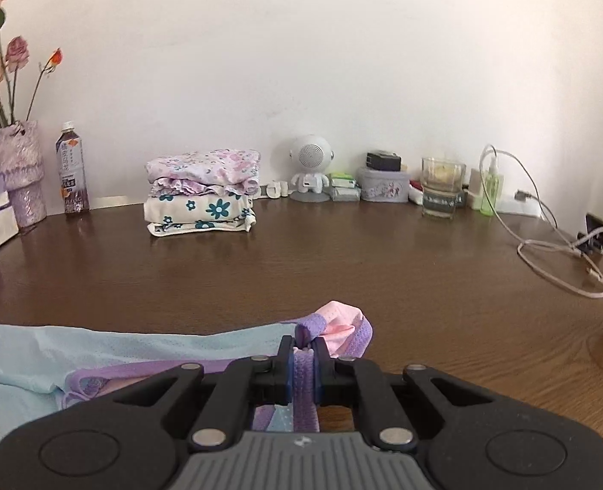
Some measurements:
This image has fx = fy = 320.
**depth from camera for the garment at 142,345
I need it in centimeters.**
The camera is 21.3 cm from the garment at 142,345.

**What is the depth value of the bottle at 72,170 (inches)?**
21.6 in.

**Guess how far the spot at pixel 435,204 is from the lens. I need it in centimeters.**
I'd say 55.4 cm.

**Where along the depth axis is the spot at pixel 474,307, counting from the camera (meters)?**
Roughly 0.286 m from the viewpoint.

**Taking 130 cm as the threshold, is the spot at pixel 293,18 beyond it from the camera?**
No

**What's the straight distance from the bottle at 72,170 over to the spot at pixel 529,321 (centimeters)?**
About 81.9 cm.

